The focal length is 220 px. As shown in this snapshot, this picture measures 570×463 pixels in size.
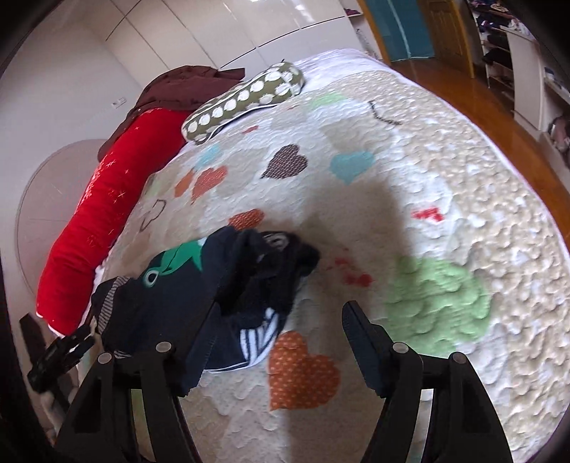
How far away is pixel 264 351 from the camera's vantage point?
14.8 cm

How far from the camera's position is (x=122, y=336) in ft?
0.735

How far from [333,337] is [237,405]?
0.097 metres

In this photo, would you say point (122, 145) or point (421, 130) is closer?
point (421, 130)

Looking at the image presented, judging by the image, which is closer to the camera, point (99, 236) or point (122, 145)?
point (99, 236)

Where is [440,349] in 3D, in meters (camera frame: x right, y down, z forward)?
(0.099, 0.065, 0.098)

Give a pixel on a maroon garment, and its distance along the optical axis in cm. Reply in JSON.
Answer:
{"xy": [185, 86], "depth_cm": 66.9}

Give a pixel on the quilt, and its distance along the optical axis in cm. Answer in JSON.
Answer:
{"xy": [428, 214], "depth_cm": 14.7}

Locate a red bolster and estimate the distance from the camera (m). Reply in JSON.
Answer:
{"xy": [96, 221], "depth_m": 0.496}

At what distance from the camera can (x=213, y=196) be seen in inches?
13.40

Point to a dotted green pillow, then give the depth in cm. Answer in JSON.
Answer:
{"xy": [246, 96], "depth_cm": 48.3}

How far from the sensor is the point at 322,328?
0.478 feet

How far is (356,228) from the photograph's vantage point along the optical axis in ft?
0.578

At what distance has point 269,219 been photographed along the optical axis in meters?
0.240

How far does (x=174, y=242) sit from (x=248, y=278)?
0.249 m

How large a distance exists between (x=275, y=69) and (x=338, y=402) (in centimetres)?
64.4

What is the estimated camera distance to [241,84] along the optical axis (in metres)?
0.546

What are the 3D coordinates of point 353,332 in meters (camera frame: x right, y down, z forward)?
(0.033, 0.039, 0.089)

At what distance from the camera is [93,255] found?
492 mm

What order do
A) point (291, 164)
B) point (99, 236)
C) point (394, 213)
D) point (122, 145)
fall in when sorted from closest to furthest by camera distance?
point (394, 213)
point (291, 164)
point (99, 236)
point (122, 145)

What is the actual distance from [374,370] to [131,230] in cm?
63.5
